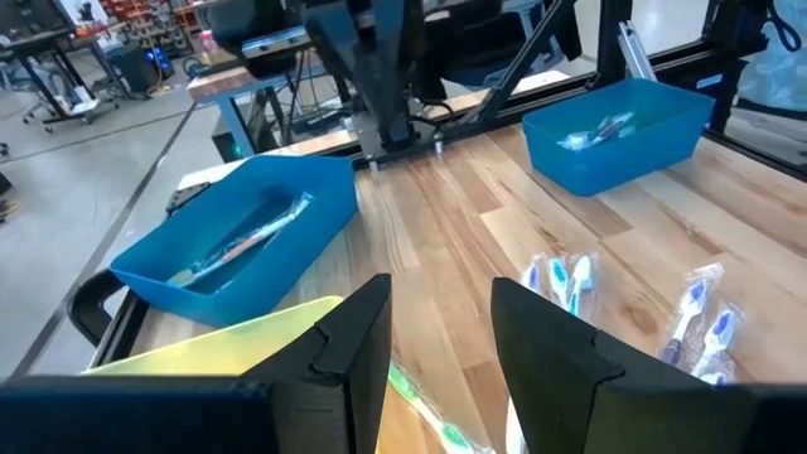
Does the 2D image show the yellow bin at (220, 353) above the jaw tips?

No.

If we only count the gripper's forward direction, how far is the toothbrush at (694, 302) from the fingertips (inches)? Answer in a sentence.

Measured along the approach axis, the fingertips are short of the toothbrush at (694, 302) by 7.3 inches.

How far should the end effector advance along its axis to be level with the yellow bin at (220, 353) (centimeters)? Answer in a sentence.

Along the gripper's pointing direction, the yellow bin at (220, 353) lies ahead of the fingertips by 18.6 centimeters.

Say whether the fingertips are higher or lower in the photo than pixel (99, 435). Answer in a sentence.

The fingertips are higher in the photo.

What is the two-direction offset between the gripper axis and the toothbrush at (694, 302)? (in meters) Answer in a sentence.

In gripper coordinates, pointing the fingers straight at the toothbrush at (694, 302) calls for a shift of 0.219 meters to the right and 0.108 meters down.

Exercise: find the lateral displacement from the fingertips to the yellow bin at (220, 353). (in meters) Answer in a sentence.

The left/right gap between the gripper fingers and the yellow bin at (220, 353) measures 0.166 meters to the left.

